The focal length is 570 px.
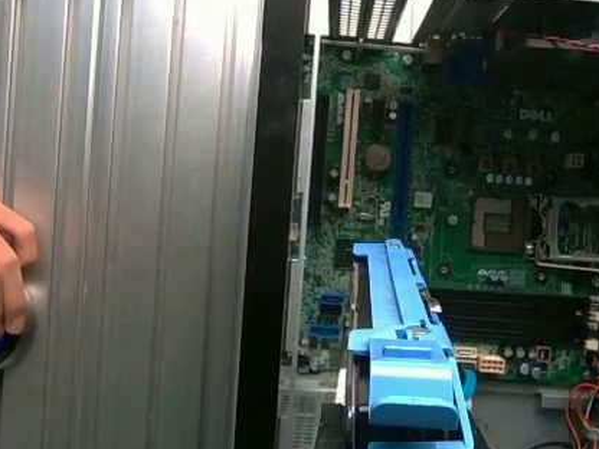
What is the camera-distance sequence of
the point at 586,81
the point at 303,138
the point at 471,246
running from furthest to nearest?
the point at 471,246 > the point at 586,81 > the point at 303,138

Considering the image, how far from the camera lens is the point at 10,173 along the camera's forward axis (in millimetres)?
457

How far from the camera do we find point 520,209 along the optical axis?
0.414 meters

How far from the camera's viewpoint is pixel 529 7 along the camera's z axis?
0.889 ft

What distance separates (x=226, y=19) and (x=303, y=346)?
0.835 ft

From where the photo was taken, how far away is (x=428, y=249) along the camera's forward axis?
42.1 cm

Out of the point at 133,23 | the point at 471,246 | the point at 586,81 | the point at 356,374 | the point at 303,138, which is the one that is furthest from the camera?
the point at 133,23

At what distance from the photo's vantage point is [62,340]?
45.8 cm

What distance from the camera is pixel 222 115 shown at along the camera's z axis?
44.4cm

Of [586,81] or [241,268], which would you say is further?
[241,268]

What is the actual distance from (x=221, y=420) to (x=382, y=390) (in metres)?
0.370

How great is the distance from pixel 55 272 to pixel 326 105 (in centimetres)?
24.3

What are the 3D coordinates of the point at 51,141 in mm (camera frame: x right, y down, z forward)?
(-188, -64, 454)

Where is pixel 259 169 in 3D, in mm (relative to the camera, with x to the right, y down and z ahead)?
(-18, -26, 268)

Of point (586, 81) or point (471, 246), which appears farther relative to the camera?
point (471, 246)

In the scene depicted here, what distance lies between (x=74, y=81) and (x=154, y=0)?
87 mm

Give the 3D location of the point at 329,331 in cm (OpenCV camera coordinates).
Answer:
(2.3, 7.9, 42.4)

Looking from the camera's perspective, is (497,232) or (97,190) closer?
(497,232)

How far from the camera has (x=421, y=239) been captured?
0.420 metres

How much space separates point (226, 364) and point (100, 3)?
11.57 inches

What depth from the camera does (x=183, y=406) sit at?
0.455m

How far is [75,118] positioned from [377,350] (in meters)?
0.391

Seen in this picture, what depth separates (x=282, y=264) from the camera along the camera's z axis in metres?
0.269
